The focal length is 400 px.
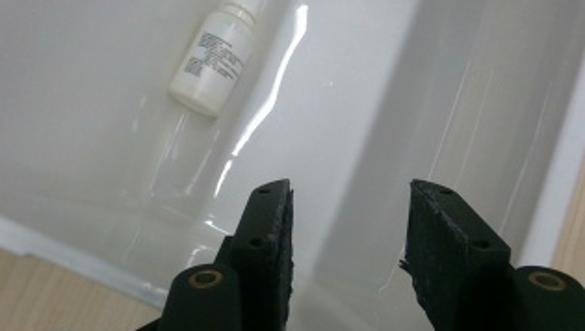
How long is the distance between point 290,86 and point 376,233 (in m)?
0.102

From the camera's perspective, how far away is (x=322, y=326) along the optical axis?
0.705 ft

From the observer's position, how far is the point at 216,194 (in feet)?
0.793

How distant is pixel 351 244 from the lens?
0.226 m

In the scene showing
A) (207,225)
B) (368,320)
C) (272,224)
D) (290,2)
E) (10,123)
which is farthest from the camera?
(290,2)

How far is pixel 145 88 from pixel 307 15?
10.7 centimetres

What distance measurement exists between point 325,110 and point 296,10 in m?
0.068

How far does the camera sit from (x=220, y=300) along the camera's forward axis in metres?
0.064

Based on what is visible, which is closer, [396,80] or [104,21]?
[104,21]

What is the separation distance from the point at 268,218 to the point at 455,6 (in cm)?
22.0

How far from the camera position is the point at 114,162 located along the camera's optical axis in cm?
22.0

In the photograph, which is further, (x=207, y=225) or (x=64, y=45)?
(x=207, y=225)

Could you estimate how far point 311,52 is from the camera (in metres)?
0.251

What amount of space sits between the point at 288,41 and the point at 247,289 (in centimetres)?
20.4

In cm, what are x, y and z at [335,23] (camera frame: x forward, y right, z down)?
(25.3, 2.7, -8.8)

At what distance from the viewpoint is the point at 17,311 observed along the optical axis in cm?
24.2

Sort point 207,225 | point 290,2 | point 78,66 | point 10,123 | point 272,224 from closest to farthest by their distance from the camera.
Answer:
point 272,224 < point 10,123 < point 78,66 < point 207,225 < point 290,2

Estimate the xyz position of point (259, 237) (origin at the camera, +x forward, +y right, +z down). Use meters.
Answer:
(0.079, -0.006, 0.014)

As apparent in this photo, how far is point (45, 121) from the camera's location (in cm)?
16.6

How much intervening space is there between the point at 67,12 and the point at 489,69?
0.218 meters

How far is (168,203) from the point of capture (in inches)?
9.57

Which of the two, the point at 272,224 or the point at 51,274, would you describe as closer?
the point at 272,224

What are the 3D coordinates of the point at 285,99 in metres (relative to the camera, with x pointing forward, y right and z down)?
(0.247, -0.004, -0.040)
